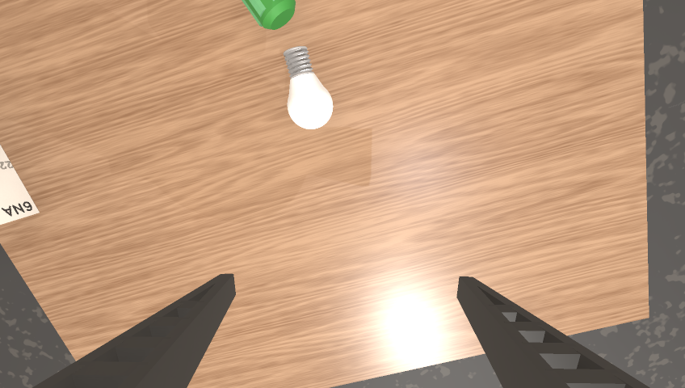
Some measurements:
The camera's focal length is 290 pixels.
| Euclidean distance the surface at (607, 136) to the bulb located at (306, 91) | 187 millimetres |
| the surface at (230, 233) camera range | 198 millimetres |
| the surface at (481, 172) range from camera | 185 millimetres |
